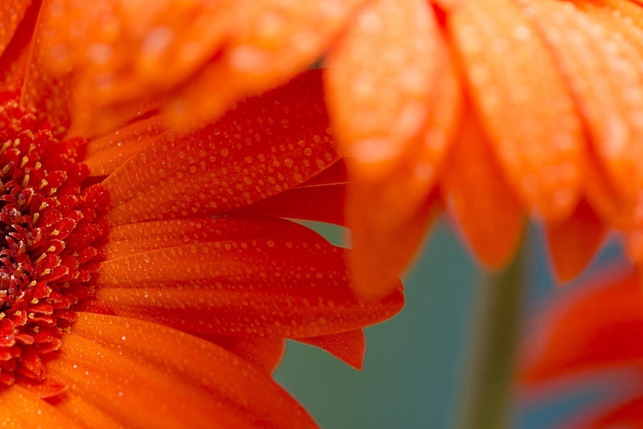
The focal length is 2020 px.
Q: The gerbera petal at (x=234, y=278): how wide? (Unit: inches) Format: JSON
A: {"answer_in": 0.5}
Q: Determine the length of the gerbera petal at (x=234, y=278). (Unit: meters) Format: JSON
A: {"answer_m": 0.030}
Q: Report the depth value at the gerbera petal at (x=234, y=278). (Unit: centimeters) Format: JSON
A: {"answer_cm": 20.5}
